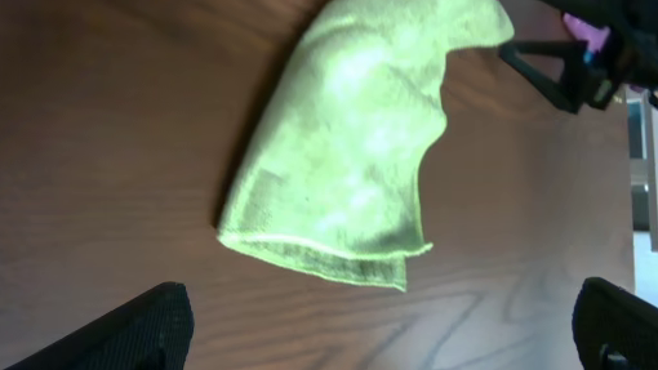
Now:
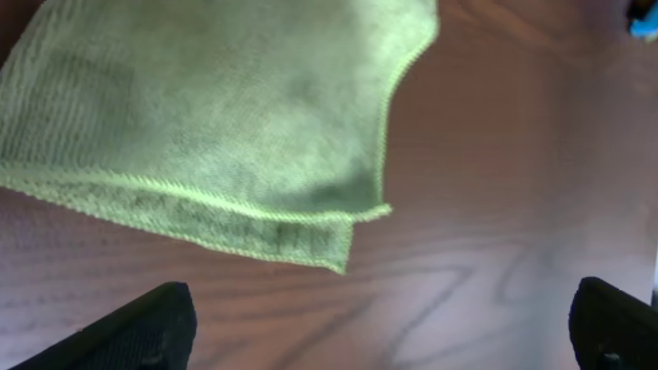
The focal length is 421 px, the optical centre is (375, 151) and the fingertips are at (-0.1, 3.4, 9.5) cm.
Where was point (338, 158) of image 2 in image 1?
[393, 215]
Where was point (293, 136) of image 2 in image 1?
[368, 203]
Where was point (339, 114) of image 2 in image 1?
[390, 185]
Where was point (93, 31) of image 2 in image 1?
[275, 156]
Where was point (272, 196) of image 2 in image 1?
[357, 244]
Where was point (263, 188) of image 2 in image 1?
[352, 239]
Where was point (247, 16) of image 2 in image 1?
[343, 134]
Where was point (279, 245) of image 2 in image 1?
[365, 275]
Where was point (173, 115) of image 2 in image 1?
[307, 197]
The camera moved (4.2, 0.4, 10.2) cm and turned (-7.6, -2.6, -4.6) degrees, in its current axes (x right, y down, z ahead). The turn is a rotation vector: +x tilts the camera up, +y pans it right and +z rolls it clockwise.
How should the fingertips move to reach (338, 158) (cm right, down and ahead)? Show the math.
Same point in image 1: (393, 215)
Lens distortion: small
Without the rotation = (393, 215) rotated by (7.6, 2.6, 4.6) degrees = (409, 161)
Parallax in x = 409 - 338 = 71 px
Pixels from centre = 409 - 375 = 34 px
Depth = (focal length * move right - pixels from centre * move ahead) / parallax = (421 * 4.2 - 34 * 10.2) / 71 = (1768.2 - 346.8) / 71 = 1421.4 / 71 = 20.0 cm
Right of the camera = (x - centre x) * depth / focal length = (338 - 375) * 20.0 / 421 = -1.8 cm
Down from the camera = (y - centre y) * depth / focal length = (158 - 151) * 20.0 / 421 = 0.3 cm
From the fingertips = (right, down, depth) - fingertips = (-1.8, 0.3, 20.0) - (-0.1, 3.4, 9.5) = (-1.7, -3.1, 10.5) cm
Between the fingers? no
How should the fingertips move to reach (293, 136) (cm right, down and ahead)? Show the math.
Same point in image 1: (368, 203)
Lens distortion: small
Without the rotation = (368, 203) rotated by (7.6, 2.6, 4.6) degrees = (385, 147)
Parallax in x = 385 - 293 = 92 px
Pixels from centre = 385 - 375 = 10 px
Depth = (focal length * move right - pixels from centre * move ahead) / parallax = (421 * 4.2 - 10 * 10.2) / 92 = (1768.2 - 102) / 92 = 1666.2 / 92 = 18.1 cm
Right of the camera = (x - centre x) * depth / focal length = (293 - 375) * 18.1 / 421 = -3.5 cm
Down from the camera = (y - centre y) * depth / focal length = (136 - 151) * 18.1 / 421 = -0.6 cm
From the fingertips = (right, down, depth) - fingertips = (-3.5, -0.6, 18.1) - (-0.1, 3.4, 9.5) = (-3.4, -4.0, 8.6) cm
Between the fingers? no
